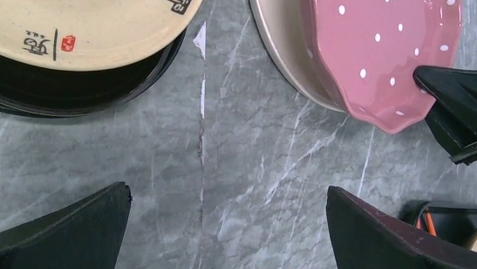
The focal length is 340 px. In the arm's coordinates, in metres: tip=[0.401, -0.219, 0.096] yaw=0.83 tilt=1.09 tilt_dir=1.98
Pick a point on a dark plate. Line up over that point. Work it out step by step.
Dark plate: pixel (3, 84)
Spot straight below the gripper: (152, 185)
Gap right in the image ≈ -0.081 m
Gap up in the image ≈ 0.044 m
Image right, in the arm's axes = (cos(yaw), sin(yaw)) = (cos(0.83), sin(0.83)) = (0.675, 0.738)
Image up, in the arm's axes = (-sin(yaw), cos(yaw)) = (-0.738, 0.675)
Move = gap right × image right + gap up × image up = -0.081 × (0.675, 0.738) + 0.044 × (-0.738, 0.675) = (-0.087, -0.030) m
New position = tip + move = (0.401, -0.219) + (-0.087, -0.030) = (0.314, -0.249) m
Distance to move = √((-0.087)² + (-0.030)²) = 0.092 m
Lined up before moving (within 0.02 m)? 0.092 ≥ 0.02, so no
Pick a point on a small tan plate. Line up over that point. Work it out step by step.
Small tan plate: pixel (63, 4)
Spot straight below the gripper: (152, 185)
Gap right in the image ≈ -0.059 m
Gap up in the image ≈ 0.088 m
Image right, in the arm's axes = (cos(yaw), sin(yaw)) = (cos(0.83), sin(0.83)) = (0.675, 0.738)
Image up, in the arm's axes = (-sin(yaw), cos(yaw)) = (-0.738, 0.675)
Move = gap right × image right + gap up × image up = -0.059 × (0.675, 0.738) + 0.088 × (-0.738, 0.675) = (-0.105, 0.016) m
New position = tip + move = (0.401, -0.219) + (-0.105, 0.016) = (0.296, -0.203) m
Distance to move = √((-0.105)² + 0.016²) = 0.106 m
Lined up before moving (within 0.02 m)? 0.106 ≥ 0.02, so no
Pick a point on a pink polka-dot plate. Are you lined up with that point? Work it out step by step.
Pink polka-dot plate: pixel (380, 0)
Spot straight below the gripper: (152, 185)
Gap right in the image ≈ 0.151 m
Gap up in the image ≈ 0.143 m
Image right, in the arm's axes = (cos(yaw), sin(yaw)) = (cos(0.83), sin(0.83)) = (0.675, 0.738)
Image up, in the arm's axes = (-sin(yaw), cos(yaw)) = (-0.738, 0.675)
Move = gap right × image right + gap up × image up = 0.151 × (0.675, 0.738) + 0.143 × (-0.738, 0.675) = (-0.004, 0.208) m
New position = tip + move = (0.401, -0.219) + (-0.004, 0.208) = (0.397, -0.011) m
Distance to move = √((-0.004)² + 0.208²) = 0.208 m
Lined up (within 0.02 m)? 0.208 ≥ 0.02, so no
